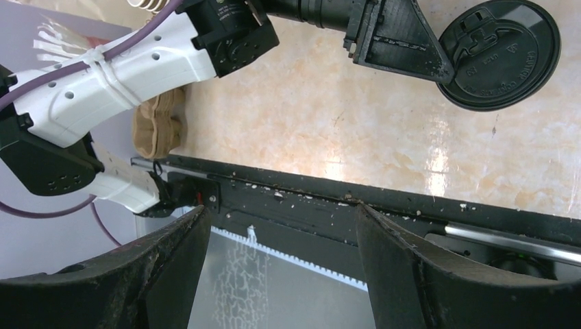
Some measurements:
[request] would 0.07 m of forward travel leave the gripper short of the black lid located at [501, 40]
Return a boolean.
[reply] true
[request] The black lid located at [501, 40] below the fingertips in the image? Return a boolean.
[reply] false
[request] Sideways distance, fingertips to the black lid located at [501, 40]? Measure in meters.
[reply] 0.173 to the right
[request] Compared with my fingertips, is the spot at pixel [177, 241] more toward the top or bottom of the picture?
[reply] bottom
